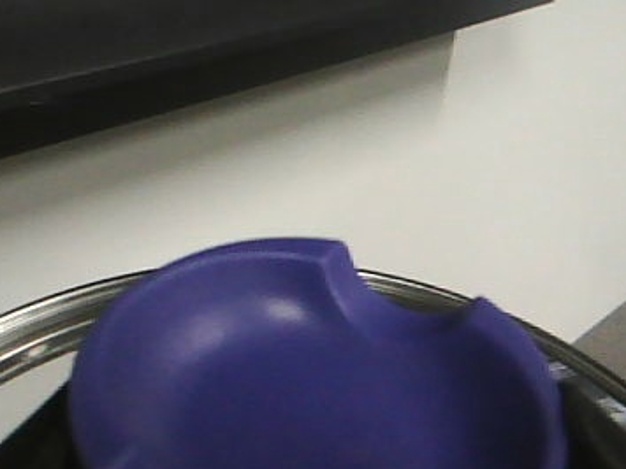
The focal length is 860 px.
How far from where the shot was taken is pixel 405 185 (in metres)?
0.512

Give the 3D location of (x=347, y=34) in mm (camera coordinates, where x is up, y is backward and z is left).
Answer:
(83, -357, -14)

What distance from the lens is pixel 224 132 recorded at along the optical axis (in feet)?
1.339

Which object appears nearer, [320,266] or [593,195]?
[320,266]

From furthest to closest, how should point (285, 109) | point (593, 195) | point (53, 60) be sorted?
point (593, 195)
point (285, 109)
point (53, 60)

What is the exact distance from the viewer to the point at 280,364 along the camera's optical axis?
0.401ft

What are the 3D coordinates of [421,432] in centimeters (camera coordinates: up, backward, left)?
(-2.6, -11.4, -1.4)

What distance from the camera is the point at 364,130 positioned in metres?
0.477

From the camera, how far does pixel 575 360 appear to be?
19.1 cm

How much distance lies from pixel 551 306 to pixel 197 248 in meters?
0.356

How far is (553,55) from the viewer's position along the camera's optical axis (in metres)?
0.592

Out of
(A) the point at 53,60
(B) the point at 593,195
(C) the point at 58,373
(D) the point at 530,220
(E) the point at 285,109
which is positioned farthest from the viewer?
(B) the point at 593,195

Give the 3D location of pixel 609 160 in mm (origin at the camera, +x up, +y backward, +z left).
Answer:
(59, -686, -236)

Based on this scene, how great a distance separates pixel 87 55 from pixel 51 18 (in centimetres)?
1.6

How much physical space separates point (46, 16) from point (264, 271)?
18.7 cm

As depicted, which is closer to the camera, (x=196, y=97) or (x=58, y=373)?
(x=58, y=373)

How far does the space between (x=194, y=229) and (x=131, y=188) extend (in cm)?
4.2

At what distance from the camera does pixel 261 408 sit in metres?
0.116

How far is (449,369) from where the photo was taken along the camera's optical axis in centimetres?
12.0

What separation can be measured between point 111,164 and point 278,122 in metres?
0.096

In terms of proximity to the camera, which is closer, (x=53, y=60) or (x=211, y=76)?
(x=53, y=60)

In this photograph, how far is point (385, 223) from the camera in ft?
1.664

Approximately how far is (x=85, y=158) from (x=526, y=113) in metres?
0.334
